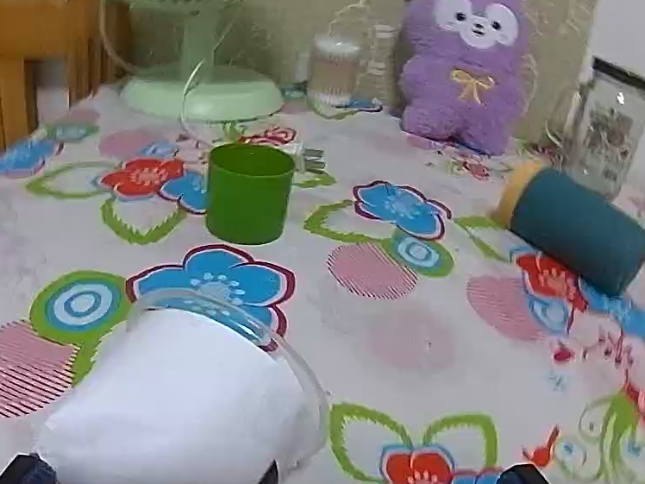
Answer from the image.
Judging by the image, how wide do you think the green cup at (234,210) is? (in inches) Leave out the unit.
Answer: 1.8
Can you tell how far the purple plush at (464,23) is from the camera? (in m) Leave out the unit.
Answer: 0.458
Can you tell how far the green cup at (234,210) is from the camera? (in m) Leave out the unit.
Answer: 0.299
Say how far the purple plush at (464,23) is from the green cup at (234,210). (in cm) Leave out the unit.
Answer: 35.7
